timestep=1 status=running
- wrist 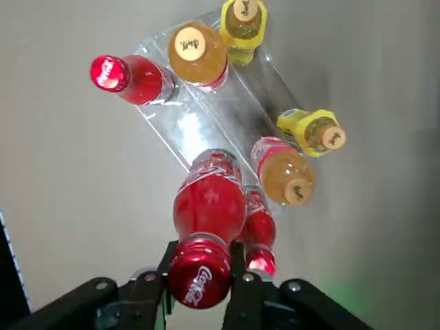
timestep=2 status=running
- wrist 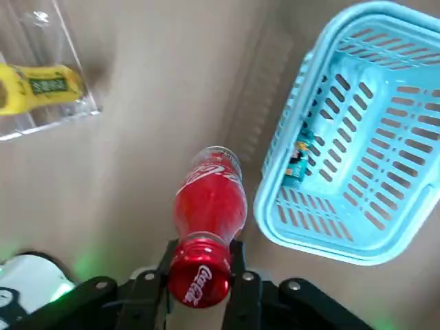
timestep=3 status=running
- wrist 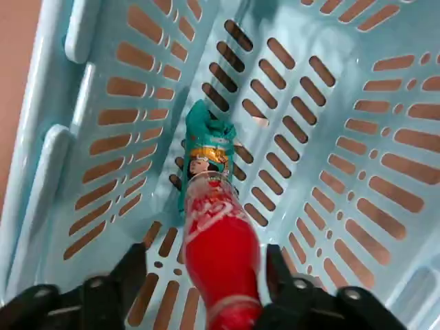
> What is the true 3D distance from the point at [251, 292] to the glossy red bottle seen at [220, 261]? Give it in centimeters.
Just about 2.0cm.
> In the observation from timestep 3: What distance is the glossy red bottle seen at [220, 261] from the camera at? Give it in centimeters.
12.8cm.
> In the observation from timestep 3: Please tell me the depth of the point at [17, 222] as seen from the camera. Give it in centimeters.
Roughly 13.0cm from the viewpoint.
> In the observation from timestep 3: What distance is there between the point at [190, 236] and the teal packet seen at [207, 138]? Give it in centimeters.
~11.4cm
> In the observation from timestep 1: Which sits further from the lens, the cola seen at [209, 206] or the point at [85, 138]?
My answer is the point at [85, 138].
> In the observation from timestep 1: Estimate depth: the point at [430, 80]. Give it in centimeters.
Estimated at 51.8cm.
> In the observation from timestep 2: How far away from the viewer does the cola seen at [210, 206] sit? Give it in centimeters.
15.6cm, roughly.
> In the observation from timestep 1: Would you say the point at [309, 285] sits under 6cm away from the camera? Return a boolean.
false
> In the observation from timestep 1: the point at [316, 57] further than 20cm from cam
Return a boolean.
true
